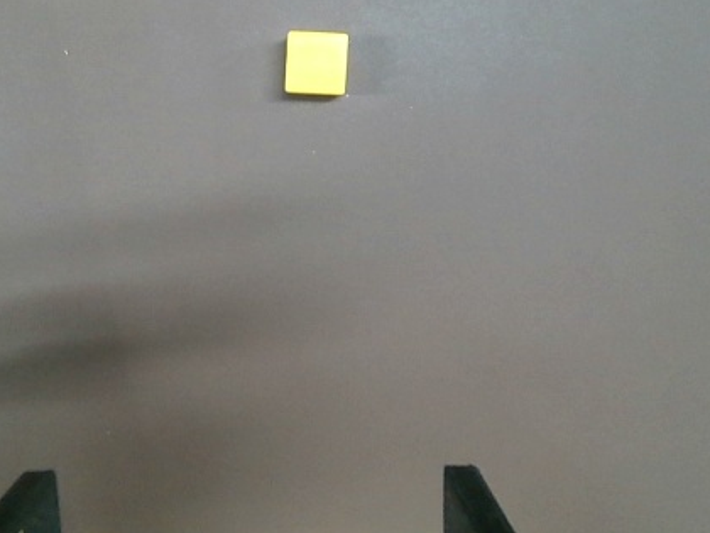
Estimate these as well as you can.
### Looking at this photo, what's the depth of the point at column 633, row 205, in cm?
63.2 cm

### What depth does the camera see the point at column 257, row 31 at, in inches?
22.4 in

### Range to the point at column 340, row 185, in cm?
60.8 cm

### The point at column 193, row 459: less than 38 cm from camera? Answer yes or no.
no

